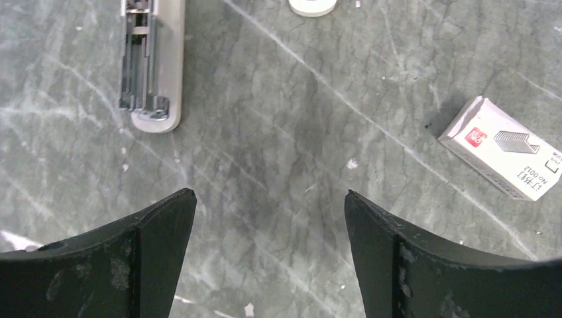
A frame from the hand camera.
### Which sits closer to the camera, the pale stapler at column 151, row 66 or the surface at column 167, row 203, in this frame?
The surface at column 167, row 203.

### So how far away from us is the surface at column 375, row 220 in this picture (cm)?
The depth is 10.2 cm.

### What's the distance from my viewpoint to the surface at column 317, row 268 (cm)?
17.7 cm from the camera.

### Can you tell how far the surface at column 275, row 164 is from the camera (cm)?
17.8 cm, roughly.

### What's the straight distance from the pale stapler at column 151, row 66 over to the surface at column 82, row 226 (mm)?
Somewhere around 116 mm.

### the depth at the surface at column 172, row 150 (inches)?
7.2 in, roughly.

